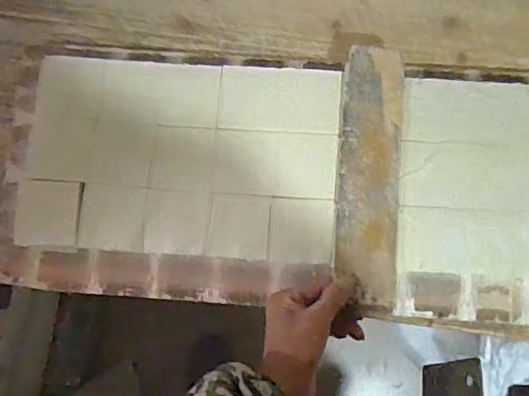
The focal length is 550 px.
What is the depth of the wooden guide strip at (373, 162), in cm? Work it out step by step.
Opposite edges: (373, 47), (362, 304)
Actual size ~ 27.4 cm
Apparent size = sqrt((373 - 362)**2 + (304 - 47)**2) = 257 px
Depth = focal length * actual size / apparent size = 550 * 27.4 / 257 = 58.6 cm
